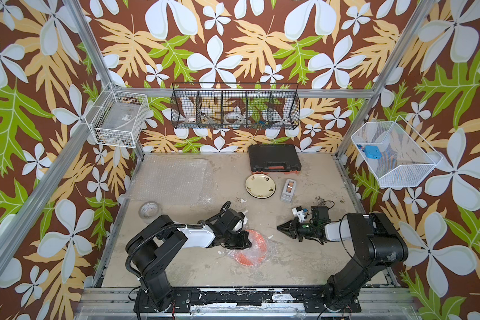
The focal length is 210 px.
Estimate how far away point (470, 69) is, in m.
0.58
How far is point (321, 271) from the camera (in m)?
0.83
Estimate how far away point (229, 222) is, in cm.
72.5
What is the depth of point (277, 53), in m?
0.83
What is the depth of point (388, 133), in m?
0.88
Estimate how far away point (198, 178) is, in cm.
107.4
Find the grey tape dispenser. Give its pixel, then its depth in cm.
(287, 195), 101.5 cm
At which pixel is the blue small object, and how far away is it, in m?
(372, 152), 0.868 m
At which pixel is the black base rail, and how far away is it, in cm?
(315, 300), 75.5 cm
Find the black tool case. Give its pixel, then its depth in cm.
(263, 158), 117.8 cm
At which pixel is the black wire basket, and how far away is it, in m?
(201, 105), 1.000 m
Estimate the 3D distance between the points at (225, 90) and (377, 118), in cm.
70.6
